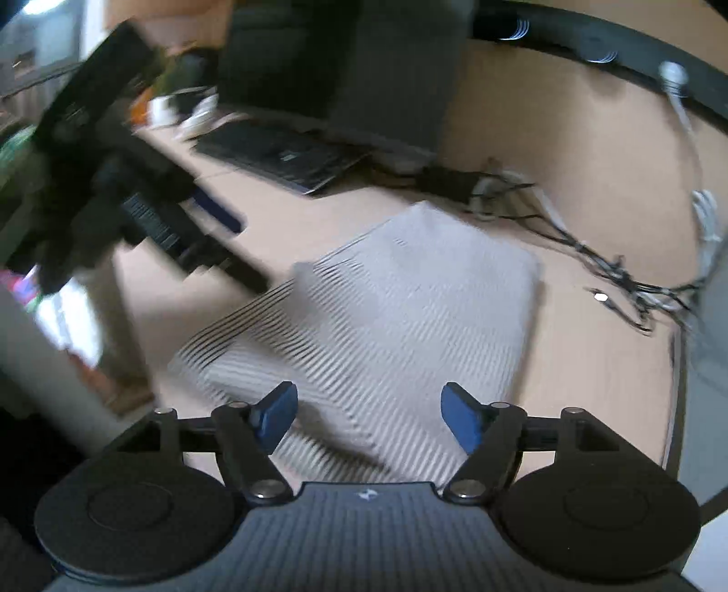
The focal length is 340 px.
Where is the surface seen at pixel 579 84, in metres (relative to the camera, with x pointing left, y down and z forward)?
(-0.307, -0.333, 0.340)

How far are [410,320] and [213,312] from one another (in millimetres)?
170

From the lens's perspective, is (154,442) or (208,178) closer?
(154,442)

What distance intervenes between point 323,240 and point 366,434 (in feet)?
0.866

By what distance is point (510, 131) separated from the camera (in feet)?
1.515

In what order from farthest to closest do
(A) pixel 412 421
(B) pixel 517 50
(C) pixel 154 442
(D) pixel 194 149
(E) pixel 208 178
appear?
1. (D) pixel 194 149
2. (E) pixel 208 178
3. (B) pixel 517 50
4. (A) pixel 412 421
5. (C) pixel 154 442

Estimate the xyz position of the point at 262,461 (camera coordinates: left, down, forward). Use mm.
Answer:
(24, 33, 66)

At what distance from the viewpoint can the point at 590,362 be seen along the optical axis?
10.90 inches

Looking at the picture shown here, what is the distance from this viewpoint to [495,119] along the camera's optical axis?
18.55 inches

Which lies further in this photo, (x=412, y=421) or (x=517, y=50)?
(x=517, y=50)

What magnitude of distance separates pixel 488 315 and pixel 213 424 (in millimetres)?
236

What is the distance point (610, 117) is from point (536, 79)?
0.431 feet

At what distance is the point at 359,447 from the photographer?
17.6cm

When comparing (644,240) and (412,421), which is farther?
(644,240)

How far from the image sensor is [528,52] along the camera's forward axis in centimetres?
37.0

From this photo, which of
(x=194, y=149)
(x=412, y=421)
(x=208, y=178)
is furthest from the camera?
(x=194, y=149)

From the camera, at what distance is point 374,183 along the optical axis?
554 millimetres

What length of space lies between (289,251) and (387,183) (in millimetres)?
270

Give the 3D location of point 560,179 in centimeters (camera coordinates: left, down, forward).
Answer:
(-29.4, -20.3, 43.3)

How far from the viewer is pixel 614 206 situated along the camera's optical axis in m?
0.381

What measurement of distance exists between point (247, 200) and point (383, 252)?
267 millimetres

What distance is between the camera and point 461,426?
108mm

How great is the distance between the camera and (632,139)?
0.318 metres
